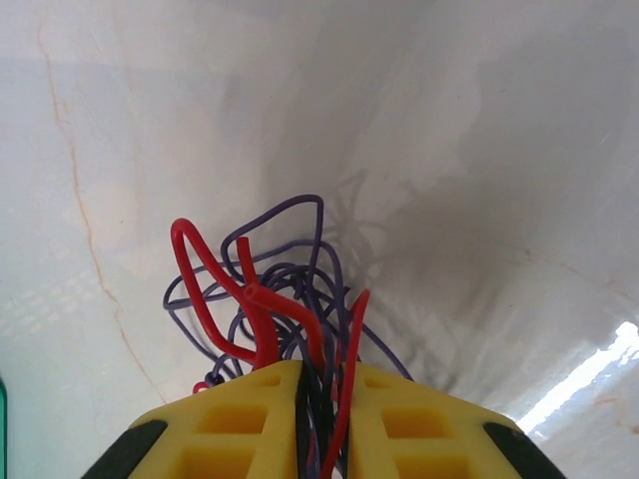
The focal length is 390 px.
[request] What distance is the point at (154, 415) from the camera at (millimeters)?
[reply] The camera is 65 millimeters from the point at (154, 415).
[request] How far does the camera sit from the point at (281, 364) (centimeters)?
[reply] Maybe 8.6 centimeters.
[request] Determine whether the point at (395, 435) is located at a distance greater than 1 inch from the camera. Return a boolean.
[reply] true
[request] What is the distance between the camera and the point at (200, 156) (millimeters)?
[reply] 127 millimeters.
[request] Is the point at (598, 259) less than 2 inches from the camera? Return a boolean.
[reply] false
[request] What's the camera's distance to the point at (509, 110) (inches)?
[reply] 3.3 inches.
